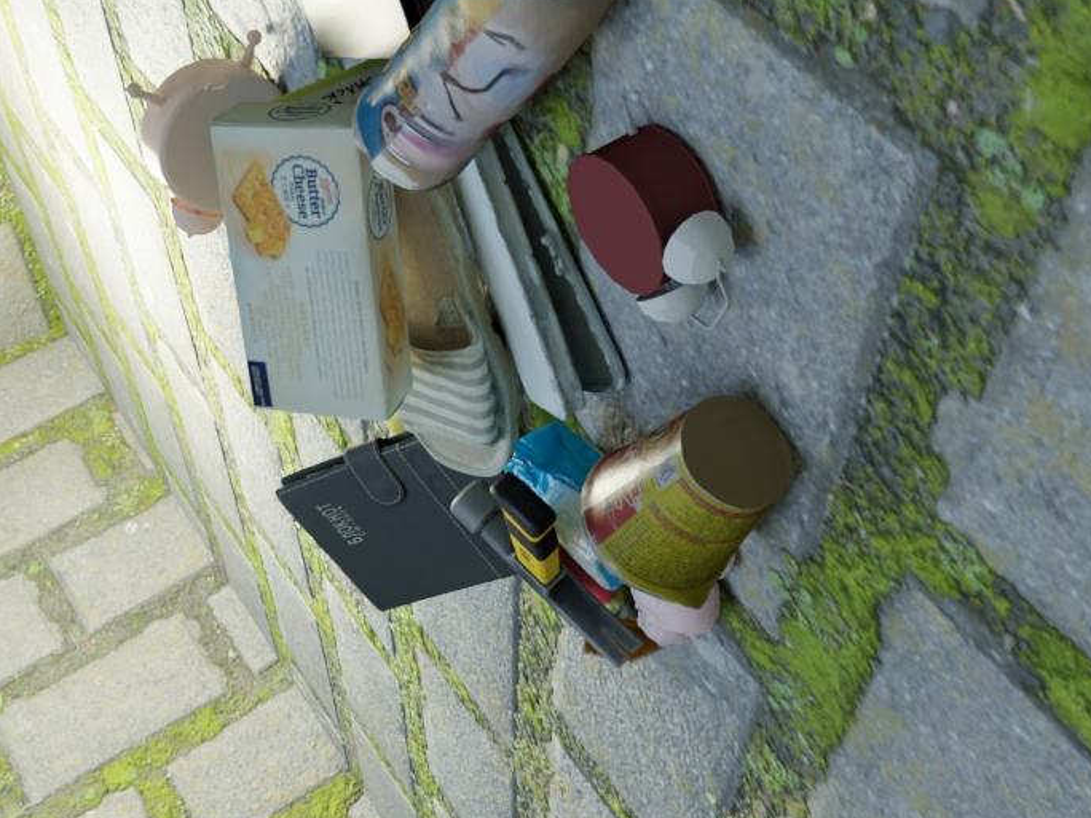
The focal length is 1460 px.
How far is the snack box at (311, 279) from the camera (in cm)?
97.2
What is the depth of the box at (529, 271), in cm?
96.9
